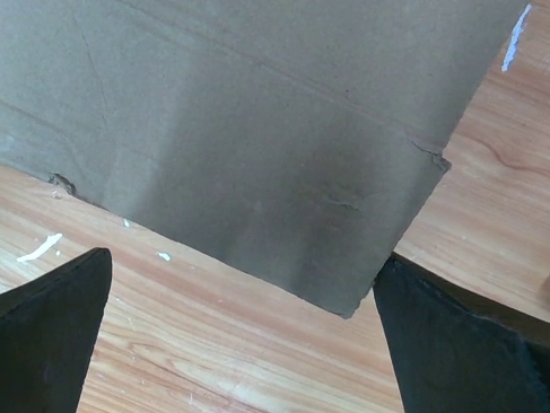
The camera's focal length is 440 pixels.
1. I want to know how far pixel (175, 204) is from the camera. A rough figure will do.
13 cm
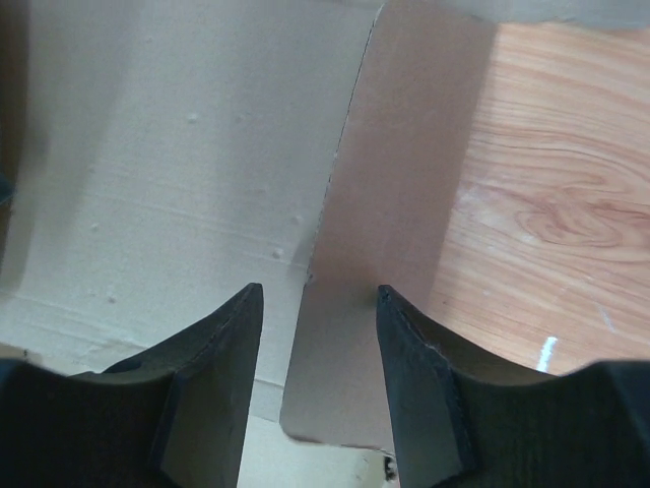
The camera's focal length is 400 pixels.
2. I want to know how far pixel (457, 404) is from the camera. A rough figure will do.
6 cm
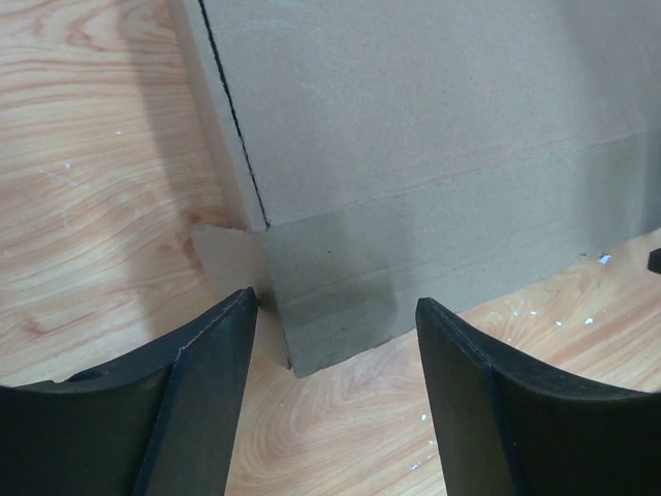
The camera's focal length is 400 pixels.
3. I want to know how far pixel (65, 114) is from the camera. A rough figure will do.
17 cm
